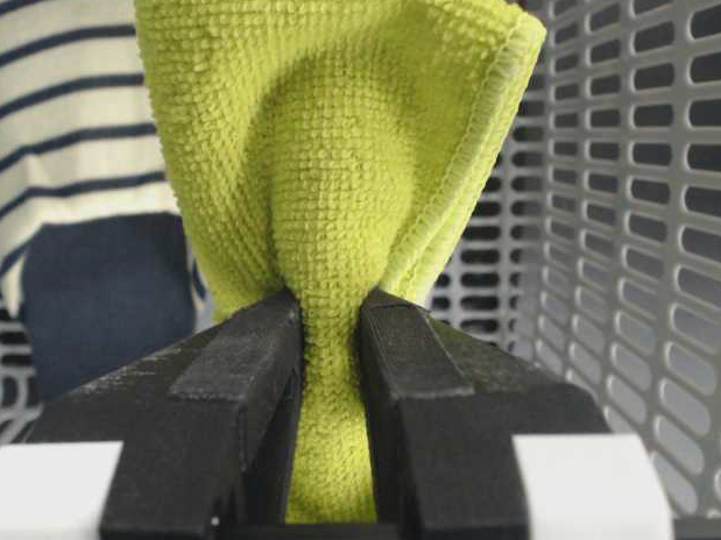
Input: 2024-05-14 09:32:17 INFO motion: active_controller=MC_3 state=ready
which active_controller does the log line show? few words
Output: MC_3
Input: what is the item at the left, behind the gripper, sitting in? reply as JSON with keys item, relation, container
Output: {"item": "cream and navy fabric", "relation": "in", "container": "grey plastic basket"}
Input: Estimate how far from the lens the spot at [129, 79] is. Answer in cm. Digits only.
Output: 31.9
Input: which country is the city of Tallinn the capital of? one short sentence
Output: Tallinn is the capital of Estonia.
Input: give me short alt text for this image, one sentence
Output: A black gripper holds a yellow-green terry cloth over a grey slotted basket.
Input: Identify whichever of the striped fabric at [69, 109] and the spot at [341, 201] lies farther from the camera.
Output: striped fabric at [69, 109]
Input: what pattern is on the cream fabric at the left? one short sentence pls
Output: It has dark navy stripes running across it.
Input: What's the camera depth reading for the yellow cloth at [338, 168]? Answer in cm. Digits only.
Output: 14.5
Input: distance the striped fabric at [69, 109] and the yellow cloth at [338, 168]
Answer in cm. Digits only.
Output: 21.5
